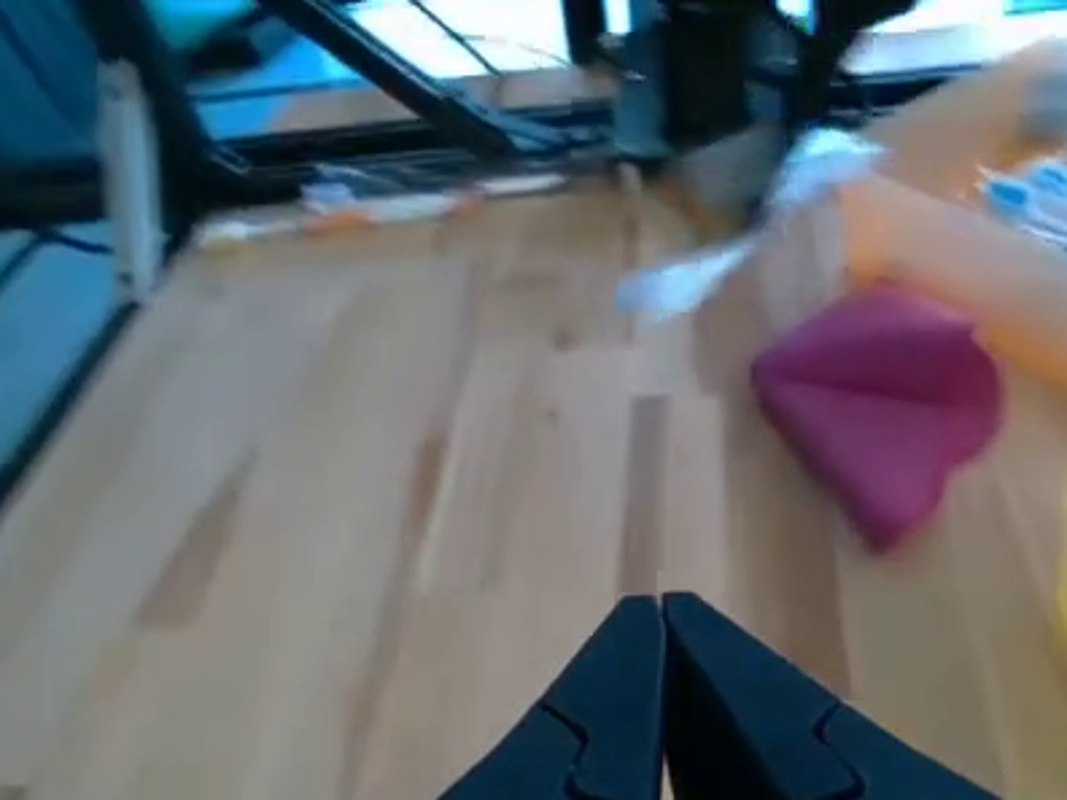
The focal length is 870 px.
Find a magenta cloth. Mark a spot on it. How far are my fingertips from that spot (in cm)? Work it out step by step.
Where the fingertips would meet: pixel (672, 622), depth ~ 10.9 cm
Magenta cloth: pixel (879, 381), depth ~ 39.2 cm
Forward = object depth - fingertip depth = 39.2 - 10.9 = 28.3 cm
Right of the fingertips ~ 12.1 cm
Down from the fingertips ~ -6.0 cm
Distance = sqrt(forward**2 + right**2 + down**2) = sqrt(28.3**2 + 12.1**2 + (-6.0)**2) = 31.4 cm
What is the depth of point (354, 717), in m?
0.327
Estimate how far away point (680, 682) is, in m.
0.084
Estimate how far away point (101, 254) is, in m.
0.589
